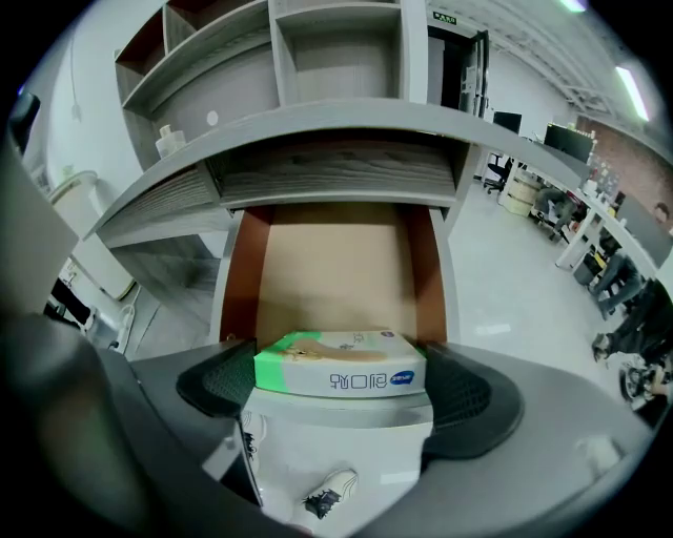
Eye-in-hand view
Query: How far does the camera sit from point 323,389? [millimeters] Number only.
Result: 71
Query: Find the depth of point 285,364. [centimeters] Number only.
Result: 7.5
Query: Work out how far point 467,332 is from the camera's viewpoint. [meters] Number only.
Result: 0.277
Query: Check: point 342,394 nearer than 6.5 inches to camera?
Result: Yes
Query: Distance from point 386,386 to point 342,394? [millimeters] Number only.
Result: 24
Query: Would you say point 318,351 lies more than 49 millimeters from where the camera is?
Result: Yes
